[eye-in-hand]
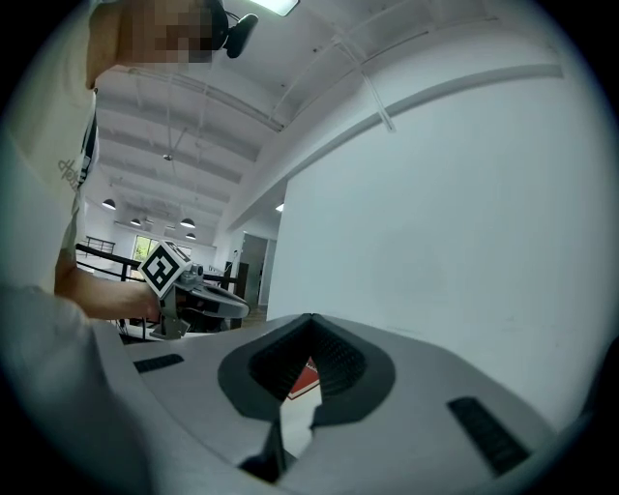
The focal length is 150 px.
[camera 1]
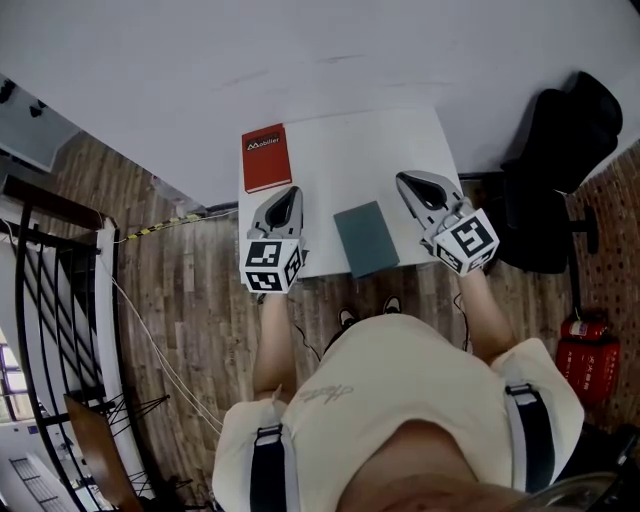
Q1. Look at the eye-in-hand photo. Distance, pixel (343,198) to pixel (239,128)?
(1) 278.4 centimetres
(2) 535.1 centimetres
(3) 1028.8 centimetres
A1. 1

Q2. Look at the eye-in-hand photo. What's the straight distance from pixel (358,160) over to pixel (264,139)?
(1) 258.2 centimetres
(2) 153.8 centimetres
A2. 1

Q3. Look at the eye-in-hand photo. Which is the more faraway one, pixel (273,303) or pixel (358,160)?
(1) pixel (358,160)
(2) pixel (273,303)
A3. 2

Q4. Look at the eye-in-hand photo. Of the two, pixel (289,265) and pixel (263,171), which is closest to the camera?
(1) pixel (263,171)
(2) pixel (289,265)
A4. 2

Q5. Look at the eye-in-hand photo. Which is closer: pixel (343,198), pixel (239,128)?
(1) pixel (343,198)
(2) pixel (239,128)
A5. 1

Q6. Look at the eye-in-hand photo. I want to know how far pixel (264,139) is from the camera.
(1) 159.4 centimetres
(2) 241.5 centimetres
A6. 2

